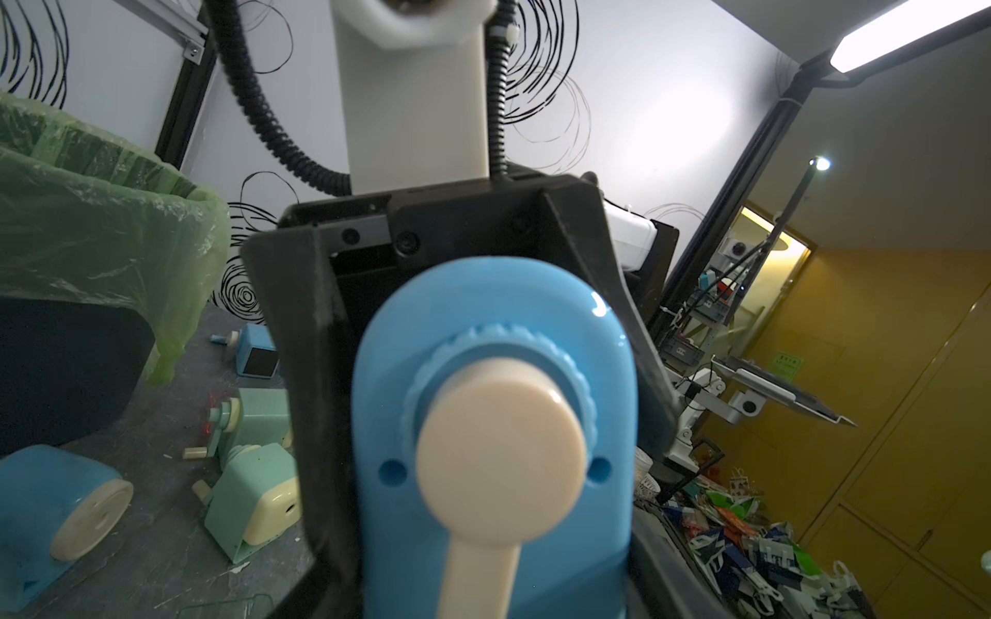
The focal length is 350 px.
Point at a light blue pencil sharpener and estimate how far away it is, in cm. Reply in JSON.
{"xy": [493, 396], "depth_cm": 5.5}
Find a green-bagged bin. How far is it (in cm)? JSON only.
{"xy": [115, 235], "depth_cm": 27.0}
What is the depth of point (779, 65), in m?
0.679
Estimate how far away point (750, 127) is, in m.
0.698
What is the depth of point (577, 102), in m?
0.684
